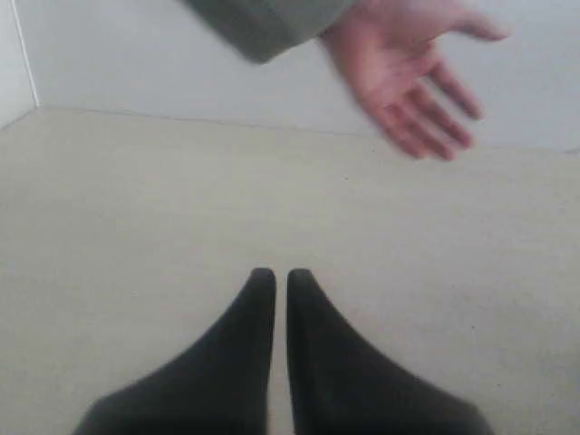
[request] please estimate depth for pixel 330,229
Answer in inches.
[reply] 19.0 in
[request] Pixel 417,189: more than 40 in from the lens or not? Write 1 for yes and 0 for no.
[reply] 0
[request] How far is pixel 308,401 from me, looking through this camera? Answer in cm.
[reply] 6.2 cm
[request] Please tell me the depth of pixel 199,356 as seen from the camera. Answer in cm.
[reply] 7.5 cm
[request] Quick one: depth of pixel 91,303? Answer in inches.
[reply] 14.8 in
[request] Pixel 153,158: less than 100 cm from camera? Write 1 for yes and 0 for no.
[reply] 1
